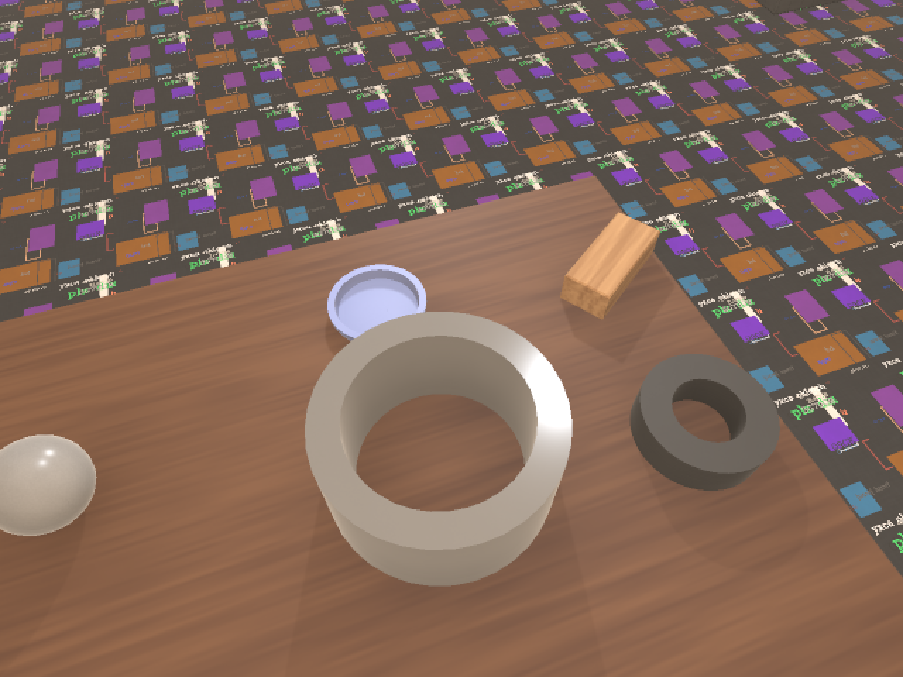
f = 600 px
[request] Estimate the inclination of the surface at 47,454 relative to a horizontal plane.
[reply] 35 degrees
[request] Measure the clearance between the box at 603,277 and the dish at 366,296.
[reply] 73 millimetres
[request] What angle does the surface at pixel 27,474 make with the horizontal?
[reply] 23 degrees
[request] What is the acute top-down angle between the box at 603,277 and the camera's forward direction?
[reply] 37 degrees
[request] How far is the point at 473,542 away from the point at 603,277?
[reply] 164 millimetres
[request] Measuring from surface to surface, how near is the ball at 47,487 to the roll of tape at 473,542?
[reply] 93 millimetres
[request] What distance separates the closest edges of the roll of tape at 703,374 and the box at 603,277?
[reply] 43 millimetres
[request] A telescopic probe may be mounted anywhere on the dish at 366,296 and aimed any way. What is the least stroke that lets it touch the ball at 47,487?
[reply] 121 millimetres
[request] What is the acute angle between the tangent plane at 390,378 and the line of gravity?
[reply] 0 degrees
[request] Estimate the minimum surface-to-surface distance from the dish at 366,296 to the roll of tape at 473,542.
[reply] 19 millimetres
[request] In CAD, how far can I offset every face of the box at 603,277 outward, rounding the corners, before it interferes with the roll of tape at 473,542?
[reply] 66 millimetres
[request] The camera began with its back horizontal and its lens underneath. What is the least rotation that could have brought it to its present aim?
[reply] 36 degrees
